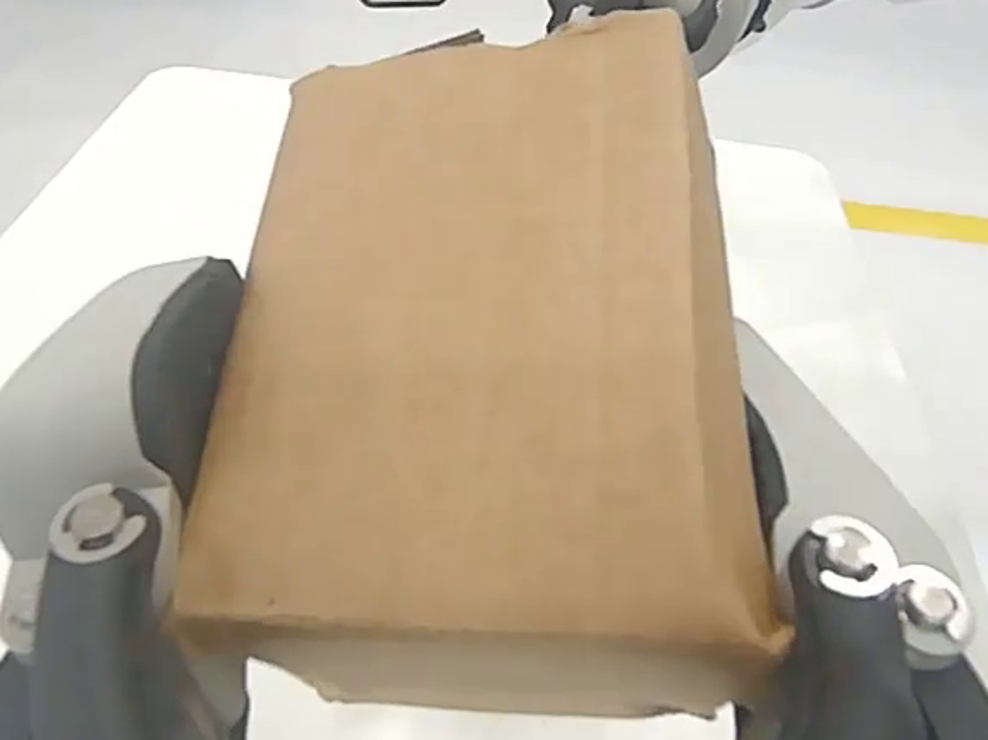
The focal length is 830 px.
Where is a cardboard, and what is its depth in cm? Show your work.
Position in the image: (478, 455)
Edges: (208, 434), (736, 352)
Apparent size = sqrt((736 - 208)^2 + (434 - 352)^2) = 534 px
Actual size: about 6.5 cm
Distance from the camera = focal length * actual size / apparent size = 830 * 6.5 / 534 = 10.1 cm
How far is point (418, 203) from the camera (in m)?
0.115
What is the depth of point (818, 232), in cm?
62.6
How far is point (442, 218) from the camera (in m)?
0.113
